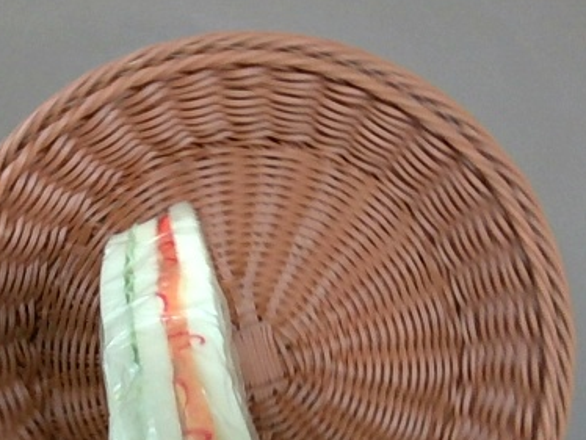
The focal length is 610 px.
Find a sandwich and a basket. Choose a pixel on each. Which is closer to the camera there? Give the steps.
Sandwich: at (177, 375), depth ≈ 22.1 cm
Basket: at (401, 223), depth ≈ 30.7 cm
Compare the depths: 22.1 < 30.7
Closer to the camera: sandwich
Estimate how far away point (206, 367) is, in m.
0.224
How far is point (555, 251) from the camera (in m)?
0.270
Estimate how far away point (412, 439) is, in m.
0.316
